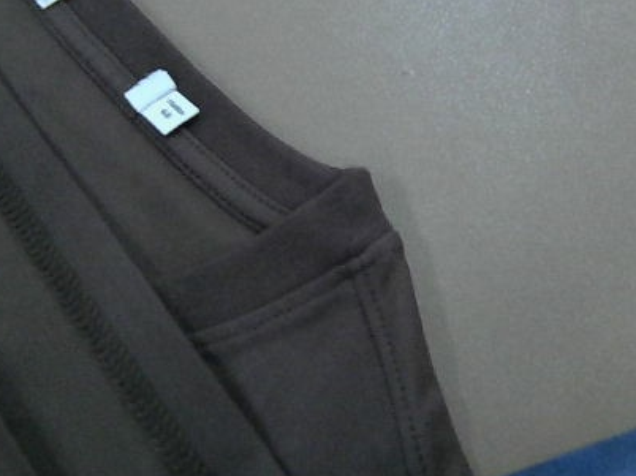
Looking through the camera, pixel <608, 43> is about 19 centimeters away.
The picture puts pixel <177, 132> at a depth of 20 centimeters.
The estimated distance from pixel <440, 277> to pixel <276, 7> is 9 centimeters.
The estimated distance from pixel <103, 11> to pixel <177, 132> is 5 centimeters.
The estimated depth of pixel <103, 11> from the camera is 21 centimeters.
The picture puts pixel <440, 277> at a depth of 18 centimeters.
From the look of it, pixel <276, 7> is 21 centimeters from the camera.
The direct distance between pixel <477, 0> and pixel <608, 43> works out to 4 centimeters.
